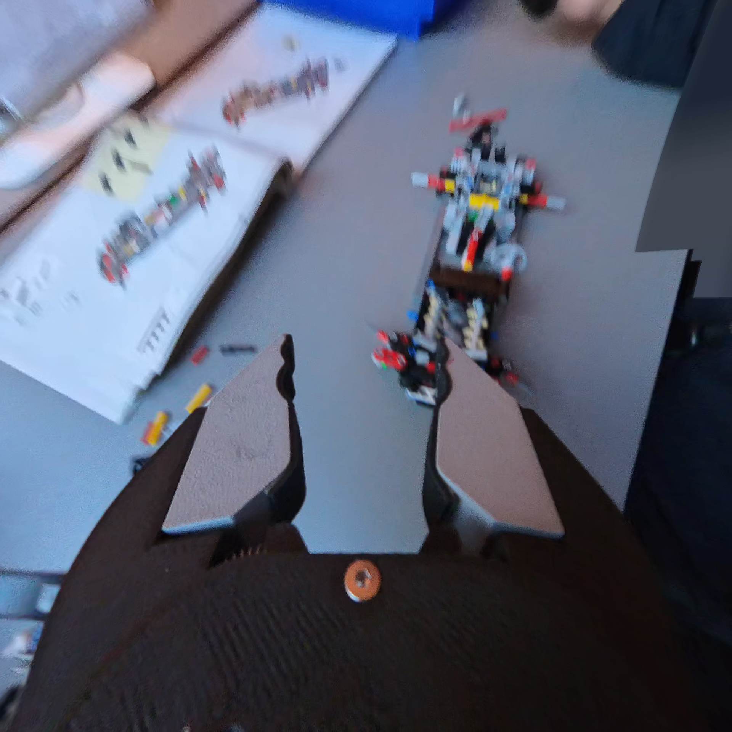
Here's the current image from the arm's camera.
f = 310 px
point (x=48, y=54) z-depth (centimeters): 27.0
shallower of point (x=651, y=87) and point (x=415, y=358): point (x=415, y=358)
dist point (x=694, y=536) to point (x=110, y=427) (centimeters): 47.0
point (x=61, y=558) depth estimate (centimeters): 20.4
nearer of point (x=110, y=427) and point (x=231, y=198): point (x=110, y=427)
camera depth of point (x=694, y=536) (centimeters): 25.0
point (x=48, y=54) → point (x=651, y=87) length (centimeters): 59.4
